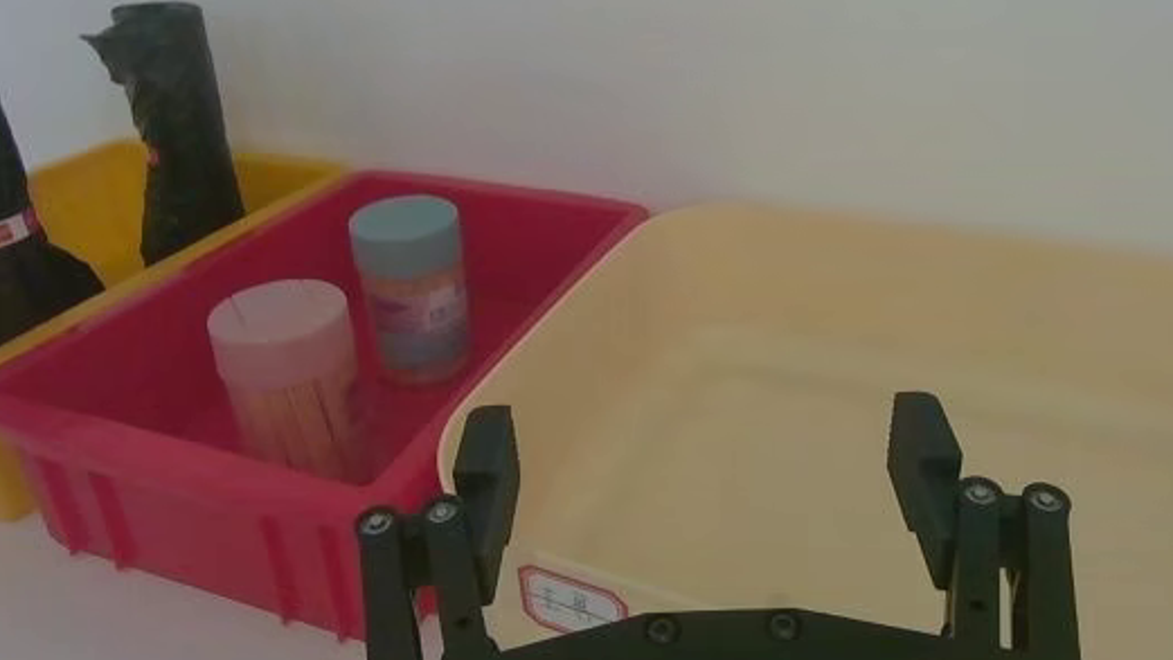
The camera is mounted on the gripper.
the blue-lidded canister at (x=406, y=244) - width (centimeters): 4.5
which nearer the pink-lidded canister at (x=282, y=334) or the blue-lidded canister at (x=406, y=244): pink-lidded canister
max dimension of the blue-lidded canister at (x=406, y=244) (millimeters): 88
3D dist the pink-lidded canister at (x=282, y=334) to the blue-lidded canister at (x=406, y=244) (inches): 3.3
